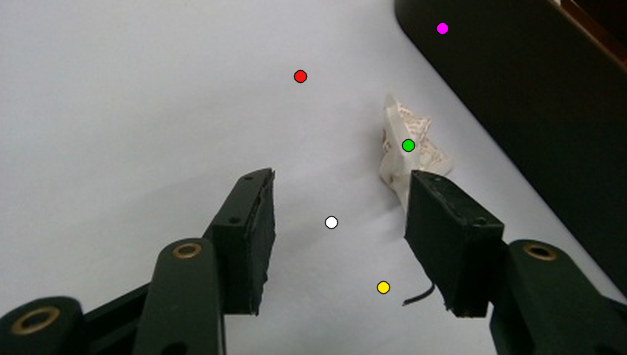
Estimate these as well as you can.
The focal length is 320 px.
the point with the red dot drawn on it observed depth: 0.17 metres.
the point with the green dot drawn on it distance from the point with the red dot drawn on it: 0.08 metres.
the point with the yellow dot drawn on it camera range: 0.13 metres.
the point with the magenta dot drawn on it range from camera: 0.16 metres.
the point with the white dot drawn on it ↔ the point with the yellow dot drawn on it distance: 0.03 metres.
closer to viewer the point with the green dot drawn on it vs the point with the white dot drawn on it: The point with the green dot drawn on it.
